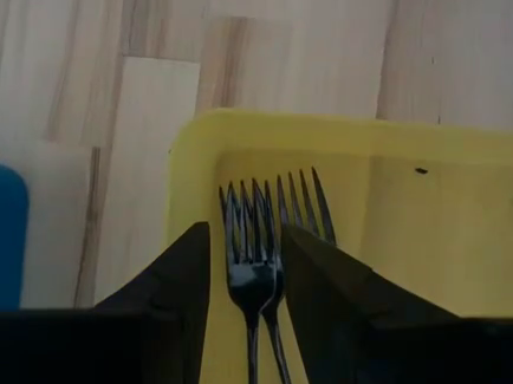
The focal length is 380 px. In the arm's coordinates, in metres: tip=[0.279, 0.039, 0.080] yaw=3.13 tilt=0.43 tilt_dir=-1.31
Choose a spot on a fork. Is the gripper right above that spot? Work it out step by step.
Fork: pixel (249, 256)
Going straight down, the gripper lands at: (261, 228)
Error right in the image ≈ -0.006 m
Error up in the image ≈ -0.014 m
Image right, in the arm's axes = (cos(yaw), sin(yaw)) = (cos(3.13), sin(3.13)) = (-1.000, 0.012)
Image up, in the arm's axes = (-sin(yaw), cos(yaw)) = (-0.012, -1.000)
Move = error right × image right + error up × image up = -0.006 × (-1.000, 0.012) + (-0.014) × (-0.012, -1.000) = (0.006, 0.014) m
New position = tip + move = (0.279, 0.039) + (0.006, 0.014) = (0.285, 0.053) m
Distance to move = √(0.006² + 0.014²) = 0.015 m
Lined up (within 0.02 m)? 0.015 < 0.02, so yes
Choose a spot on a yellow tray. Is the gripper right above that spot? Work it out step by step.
Yellow tray: pixel (473, 232)
Going straight down, the gripper lands at: (261, 228)
Error right in the image ≈ 0.106 m
Error up in the image ≈ -0.002 m
Image right, in the arm's axes = (cos(yaw), sin(yaw)) = (cos(3.13), sin(3.13)) = (-1.000, 0.012)
Image up, in the arm's axes = (-sin(yaw), cos(yaw)) = (-0.012, -1.000)
Move = error right × image right + error up × image up = 0.106 × (-1.000, 0.012) + (-0.002) × (-0.012, -1.000) = (-0.106, 0.003) m
New position = tip + move = (0.279, 0.039) + (-0.106, 0.003) = (0.173, 0.042) m
Distance to move = √((-0.106)² + 0.003²) = 0.106 m
Lined up (within 0.02 m)? 0.106 ≥ 0.02, so no
